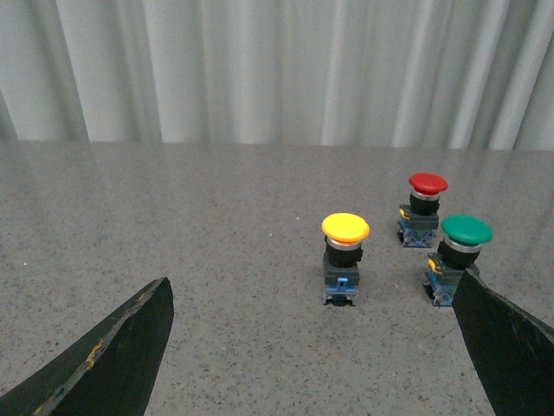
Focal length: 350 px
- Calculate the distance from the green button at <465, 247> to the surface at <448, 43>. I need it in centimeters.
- About 49.2 cm
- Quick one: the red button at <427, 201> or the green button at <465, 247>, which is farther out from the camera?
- The red button
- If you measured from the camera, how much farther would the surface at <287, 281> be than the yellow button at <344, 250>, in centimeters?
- About 5.5 cm
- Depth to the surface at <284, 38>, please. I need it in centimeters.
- About 60.6 cm
